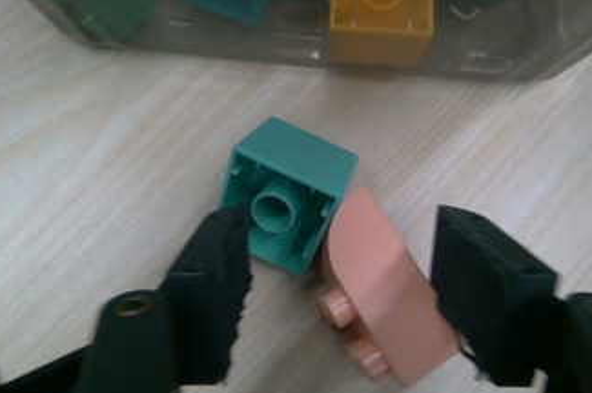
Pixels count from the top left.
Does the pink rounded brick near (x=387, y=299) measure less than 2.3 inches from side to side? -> Yes.
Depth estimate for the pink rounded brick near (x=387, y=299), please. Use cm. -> Around 9.2 centimetres.
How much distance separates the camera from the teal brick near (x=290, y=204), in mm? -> Around 103 millimetres.
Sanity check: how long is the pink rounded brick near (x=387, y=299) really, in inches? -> Around 1.6 inches.
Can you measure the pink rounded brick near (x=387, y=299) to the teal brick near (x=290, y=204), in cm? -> Around 3.4 centimetres.
